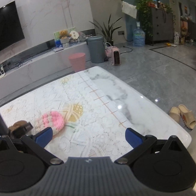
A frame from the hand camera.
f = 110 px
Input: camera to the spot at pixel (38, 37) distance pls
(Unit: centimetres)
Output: It's roughly 140.2 centimetres from the lens.
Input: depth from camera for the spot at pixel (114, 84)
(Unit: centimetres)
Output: It's 45.8 centimetres away.
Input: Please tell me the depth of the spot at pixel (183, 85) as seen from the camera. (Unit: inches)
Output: It's about 40.2 inches away.
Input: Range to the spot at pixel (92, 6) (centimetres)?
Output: Close to 150.3 centimetres.
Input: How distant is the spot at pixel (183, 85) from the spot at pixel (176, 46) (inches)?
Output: Roughly 83.1 inches in a straight line.
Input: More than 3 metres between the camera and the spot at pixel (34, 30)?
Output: no
